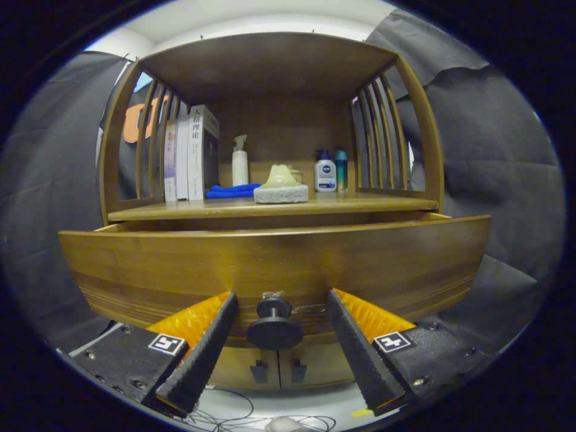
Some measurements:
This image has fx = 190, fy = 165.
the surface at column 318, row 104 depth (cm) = 53.5
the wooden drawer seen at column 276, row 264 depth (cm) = 13.8
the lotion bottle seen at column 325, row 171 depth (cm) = 53.3
